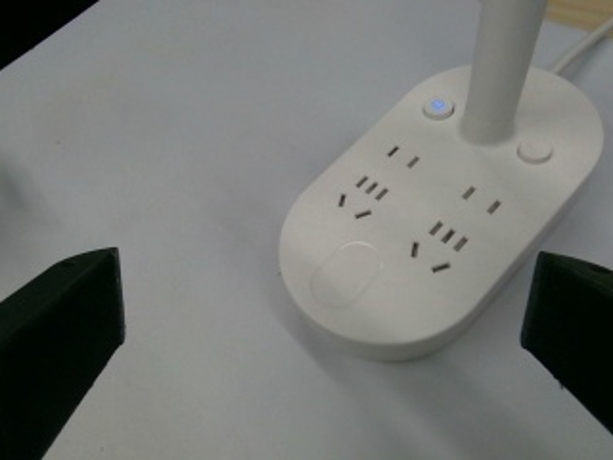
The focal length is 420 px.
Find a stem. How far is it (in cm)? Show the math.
Position in the image: (502, 66)
Endpoints: (472, 65), (525, 74)
Size in the image = √((525 − 472)² + (74 − 65)²) = 54 px
Real size ≈ 2.2 cm
Distance = focal length × real size / size in the image = 420 × 2.2 / 54 = 17.1 cm
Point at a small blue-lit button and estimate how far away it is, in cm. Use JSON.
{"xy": [437, 106], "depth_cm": 21.8}
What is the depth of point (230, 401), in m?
0.204
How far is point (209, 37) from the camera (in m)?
0.363
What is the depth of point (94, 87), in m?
0.373
